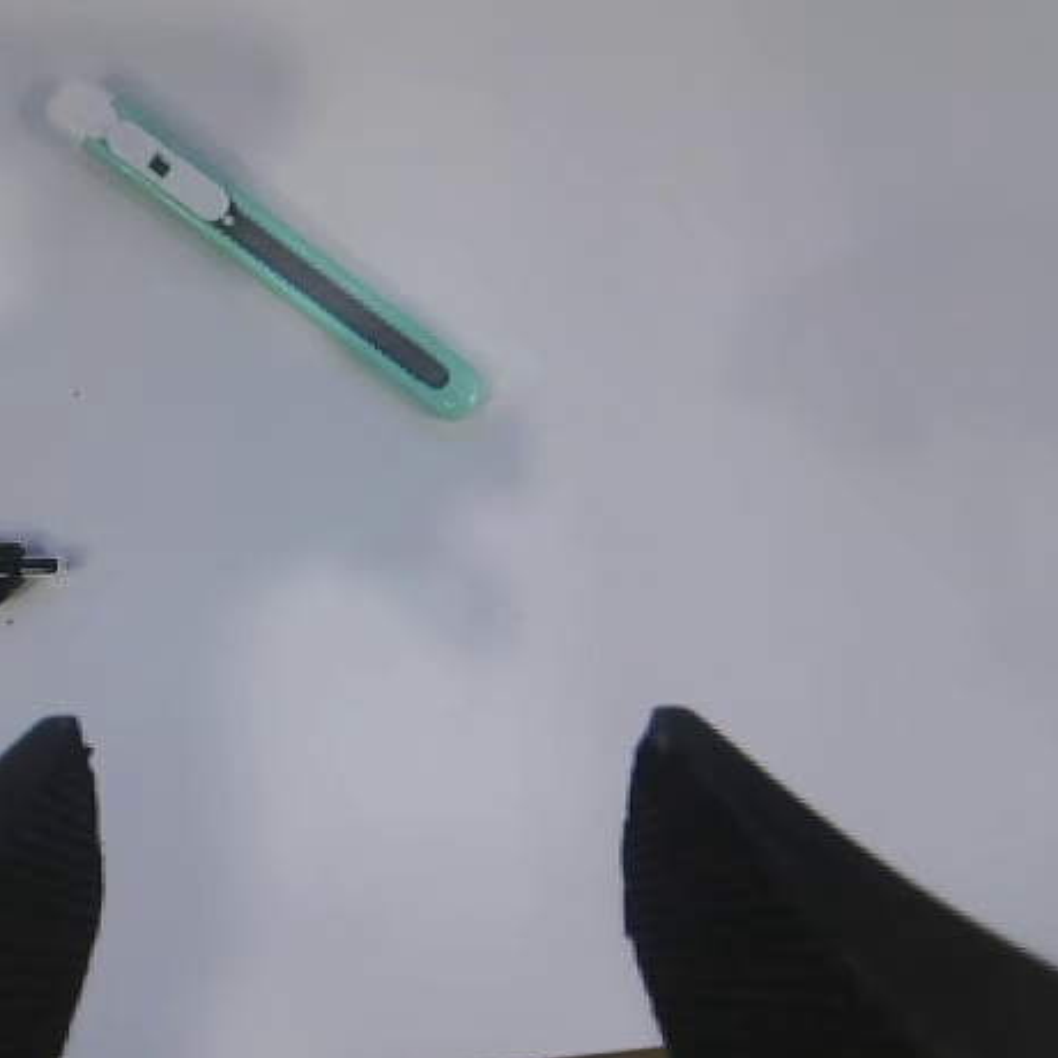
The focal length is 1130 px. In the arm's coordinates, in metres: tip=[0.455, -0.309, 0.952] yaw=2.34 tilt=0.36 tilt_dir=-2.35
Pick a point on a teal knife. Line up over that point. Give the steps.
Teal knife: at (265, 244)
Spot straight below the gripper: (350, 566)
Error right in the picture ≈ -0.020 m
Error up in the picture ≈ 0.080 m
Picture right, in the arm's axes = (cos(yaw), sin(yaw)) = (cos(2.34), sin(2.34)) = (-0.696, 0.718)
Picture up, in the arm's axes = (-sin(yaw), cos(yaw)) = (-0.718, -0.696)
Move = error right × picture right + error up × picture up = -0.020 × (-0.696, 0.718) + 0.080 × (-0.718, -0.696) = (-0.044, -0.070) m
Goal = tip + move = (0.455, -0.309) + (-0.044, -0.070) = (0.411, -0.379) m
Length of the move = √((-0.044)² + (-0.070)²) = 0.083 m
Lined up before the move (within 0.02 m)? 0.083 ≥ 0.02, so no
